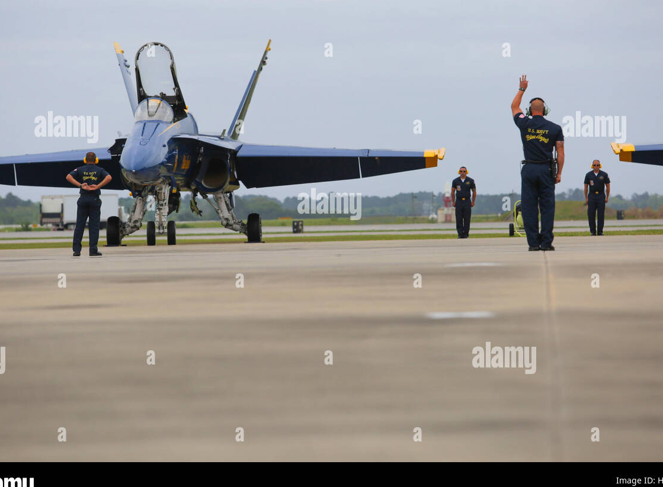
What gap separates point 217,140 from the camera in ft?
78.3

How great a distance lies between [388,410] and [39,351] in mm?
2410

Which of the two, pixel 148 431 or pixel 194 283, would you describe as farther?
pixel 194 283

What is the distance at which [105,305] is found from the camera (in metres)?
7.39

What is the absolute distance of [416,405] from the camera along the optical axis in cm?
379

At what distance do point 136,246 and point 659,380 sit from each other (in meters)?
19.2

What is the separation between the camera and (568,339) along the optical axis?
522 centimetres

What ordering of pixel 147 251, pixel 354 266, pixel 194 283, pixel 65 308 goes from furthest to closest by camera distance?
pixel 147 251 → pixel 354 266 → pixel 194 283 → pixel 65 308

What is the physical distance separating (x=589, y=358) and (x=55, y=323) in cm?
373

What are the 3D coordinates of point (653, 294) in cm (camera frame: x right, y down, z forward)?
(263, 42, 721)

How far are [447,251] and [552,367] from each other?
10184 mm

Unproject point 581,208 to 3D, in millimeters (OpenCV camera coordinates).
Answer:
(21888, -3062, 77143)

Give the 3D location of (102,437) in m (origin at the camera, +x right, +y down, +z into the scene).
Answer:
(-0.87, 0.74, 3.36)

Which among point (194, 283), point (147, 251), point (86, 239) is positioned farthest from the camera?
point (86, 239)

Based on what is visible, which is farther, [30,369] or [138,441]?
[30,369]

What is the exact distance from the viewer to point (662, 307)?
6.43 meters

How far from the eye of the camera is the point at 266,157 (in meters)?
25.5

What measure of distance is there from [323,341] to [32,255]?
13115 mm

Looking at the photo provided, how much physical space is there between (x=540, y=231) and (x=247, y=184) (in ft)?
54.9

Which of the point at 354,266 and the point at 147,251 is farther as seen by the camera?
the point at 147,251

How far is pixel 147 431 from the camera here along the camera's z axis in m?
3.43

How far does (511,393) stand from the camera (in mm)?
3986

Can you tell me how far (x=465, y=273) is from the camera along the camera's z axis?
956cm
